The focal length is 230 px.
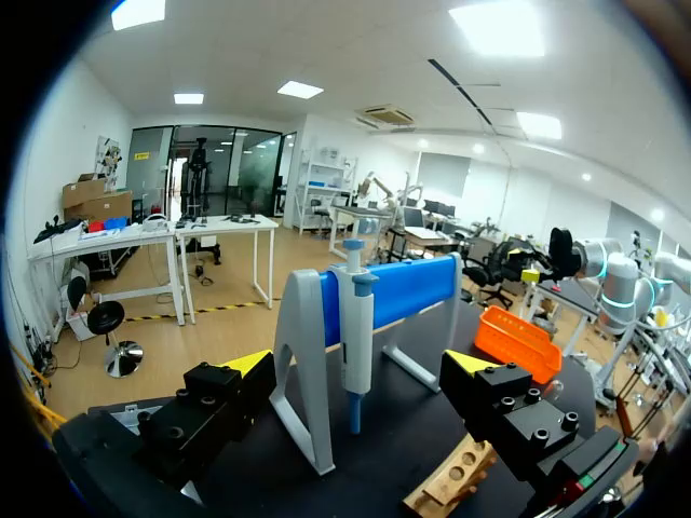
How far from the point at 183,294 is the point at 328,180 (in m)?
3.800

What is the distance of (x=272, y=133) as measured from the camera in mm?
4736

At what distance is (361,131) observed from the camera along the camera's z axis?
15.196ft

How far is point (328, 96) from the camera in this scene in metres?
2.941

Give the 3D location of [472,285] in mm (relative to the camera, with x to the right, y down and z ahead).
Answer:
(1721, 227, 3123)

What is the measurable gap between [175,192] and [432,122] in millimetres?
5637

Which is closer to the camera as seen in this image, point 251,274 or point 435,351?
point 435,351

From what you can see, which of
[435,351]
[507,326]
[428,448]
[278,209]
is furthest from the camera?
[278,209]

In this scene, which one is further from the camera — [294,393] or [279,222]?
[279,222]

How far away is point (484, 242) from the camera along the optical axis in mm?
3500

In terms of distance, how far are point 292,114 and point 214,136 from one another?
1.927 m

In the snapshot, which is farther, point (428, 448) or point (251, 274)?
point (251, 274)

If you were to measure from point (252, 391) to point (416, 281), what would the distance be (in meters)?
0.236

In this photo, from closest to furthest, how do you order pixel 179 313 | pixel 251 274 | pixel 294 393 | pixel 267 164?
pixel 294 393, pixel 179 313, pixel 251 274, pixel 267 164

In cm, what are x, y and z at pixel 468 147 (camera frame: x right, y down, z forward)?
(235.1, -261.0, 394.7)

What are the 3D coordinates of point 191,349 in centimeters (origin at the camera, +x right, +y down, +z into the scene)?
(-114.0, 54.4, 121.1)

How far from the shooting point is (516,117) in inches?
76.92

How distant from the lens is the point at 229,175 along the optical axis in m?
4.530

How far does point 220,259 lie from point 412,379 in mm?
2936

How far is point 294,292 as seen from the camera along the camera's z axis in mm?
183

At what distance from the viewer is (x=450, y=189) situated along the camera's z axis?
531.2cm

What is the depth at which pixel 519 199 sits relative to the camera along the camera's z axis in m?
3.935

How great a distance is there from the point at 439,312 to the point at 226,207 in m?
5.569
